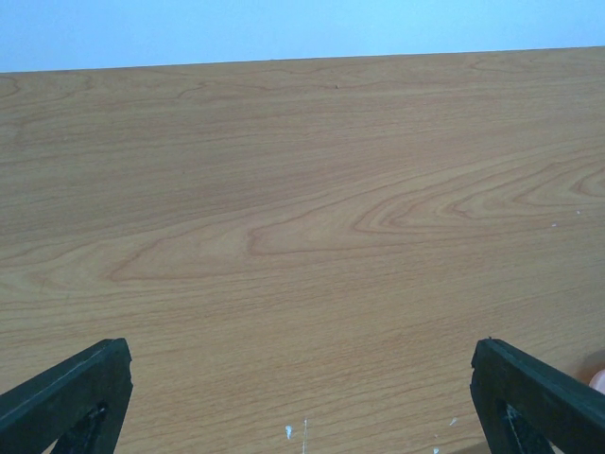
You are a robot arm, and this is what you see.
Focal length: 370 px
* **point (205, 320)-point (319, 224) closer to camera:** point (205, 320)
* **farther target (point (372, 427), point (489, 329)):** point (489, 329)
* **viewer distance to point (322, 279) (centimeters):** 30
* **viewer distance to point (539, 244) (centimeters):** 34
